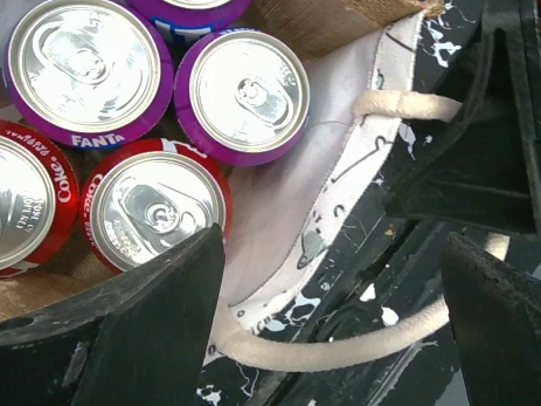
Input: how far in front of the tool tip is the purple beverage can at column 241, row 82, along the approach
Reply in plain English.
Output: The remaining forward travel before the fingers are even with the purple beverage can at column 241, row 82 is 3.2 inches.
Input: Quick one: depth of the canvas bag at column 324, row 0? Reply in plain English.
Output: The canvas bag at column 324, row 0 appears at a camera distance of 8.3 inches.
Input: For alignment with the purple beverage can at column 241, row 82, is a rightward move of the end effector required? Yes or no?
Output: no
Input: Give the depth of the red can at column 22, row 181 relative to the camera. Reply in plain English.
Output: The scene depth at the red can at column 22, row 181 is 6.8 inches.
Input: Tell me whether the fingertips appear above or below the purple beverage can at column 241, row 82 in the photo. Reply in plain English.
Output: The fingertips appear below the purple beverage can at column 241, row 82 in the photo.
